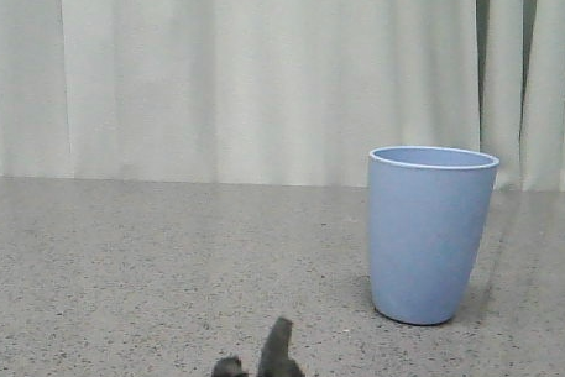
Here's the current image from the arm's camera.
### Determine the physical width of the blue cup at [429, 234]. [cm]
The blue cup at [429, 234]: about 6.8 centimeters.

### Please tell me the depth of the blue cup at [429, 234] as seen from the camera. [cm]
Somewhere near 36.3 centimeters.

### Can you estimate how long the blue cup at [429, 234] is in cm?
Around 12.2 centimeters, longest side.

